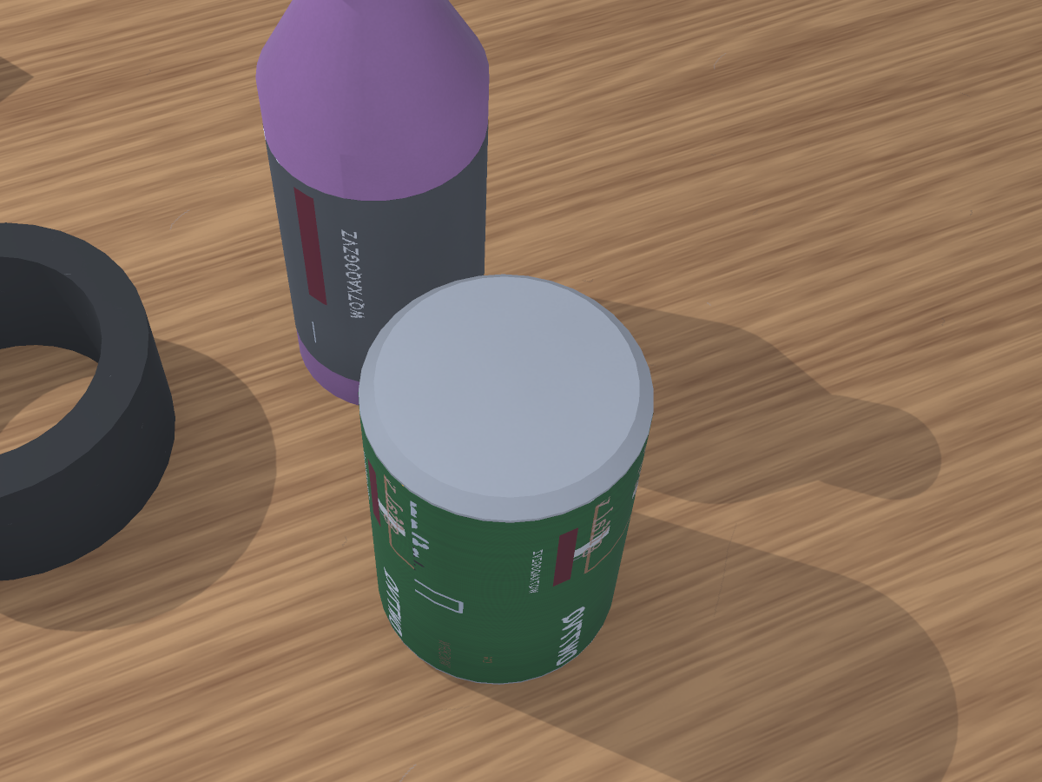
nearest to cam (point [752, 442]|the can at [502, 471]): the can at [502, 471]
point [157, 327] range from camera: 48.1 centimetres
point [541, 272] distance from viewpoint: 50.1 centimetres
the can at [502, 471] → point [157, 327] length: 20.2 centimetres
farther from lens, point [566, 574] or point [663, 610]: point [663, 610]
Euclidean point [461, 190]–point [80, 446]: 13.3 centimetres
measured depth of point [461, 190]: 39.2 centimetres
